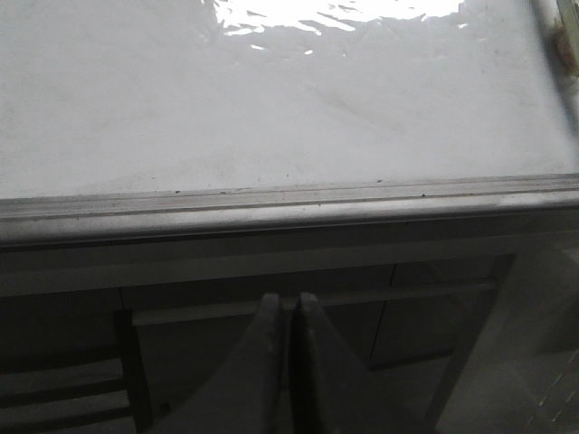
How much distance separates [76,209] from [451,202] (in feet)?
0.635

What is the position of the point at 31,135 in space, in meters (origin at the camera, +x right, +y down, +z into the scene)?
(-0.122, -0.030, 0.213)

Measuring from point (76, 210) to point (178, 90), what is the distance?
77 millimetres

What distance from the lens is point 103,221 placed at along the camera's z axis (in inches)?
8.44

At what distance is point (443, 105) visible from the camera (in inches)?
10.11

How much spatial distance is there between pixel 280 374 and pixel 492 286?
319mm

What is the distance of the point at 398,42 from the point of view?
25.5 centimetres

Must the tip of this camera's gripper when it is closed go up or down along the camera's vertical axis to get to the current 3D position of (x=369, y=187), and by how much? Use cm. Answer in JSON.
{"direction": "up", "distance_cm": 3.9}

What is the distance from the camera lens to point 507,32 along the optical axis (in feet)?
0.883

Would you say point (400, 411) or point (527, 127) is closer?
point (400, 411)

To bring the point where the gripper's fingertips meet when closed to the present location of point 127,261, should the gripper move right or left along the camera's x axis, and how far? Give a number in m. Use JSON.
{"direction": "left", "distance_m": 0.079}

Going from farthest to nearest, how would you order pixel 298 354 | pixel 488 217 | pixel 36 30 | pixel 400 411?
pixel 488 217
pixel 36 30
pixel 298 354
pixel 400 411

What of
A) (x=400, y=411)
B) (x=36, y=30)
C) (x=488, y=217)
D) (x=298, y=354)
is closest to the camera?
(x=400, y=411)

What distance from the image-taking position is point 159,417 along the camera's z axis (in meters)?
0.366

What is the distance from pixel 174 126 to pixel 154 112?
12 millimetres

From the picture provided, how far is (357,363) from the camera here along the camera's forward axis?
0.081 metres

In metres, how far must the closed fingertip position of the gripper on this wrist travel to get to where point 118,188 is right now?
0.137

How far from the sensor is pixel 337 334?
92 mm

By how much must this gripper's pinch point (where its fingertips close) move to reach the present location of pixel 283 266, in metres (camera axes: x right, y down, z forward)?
(-0.003, 0.004, 0.129)

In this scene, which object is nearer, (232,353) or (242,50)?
(232,353)

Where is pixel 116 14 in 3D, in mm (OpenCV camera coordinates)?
(-87, -93, 227)

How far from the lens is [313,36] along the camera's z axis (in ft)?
0.806

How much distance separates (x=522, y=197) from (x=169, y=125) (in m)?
0.200

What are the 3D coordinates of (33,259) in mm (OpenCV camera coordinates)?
(-118, 27, 206)

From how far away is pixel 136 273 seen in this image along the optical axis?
0.223 metres

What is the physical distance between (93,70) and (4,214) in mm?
79

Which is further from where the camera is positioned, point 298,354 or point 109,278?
point 109,278
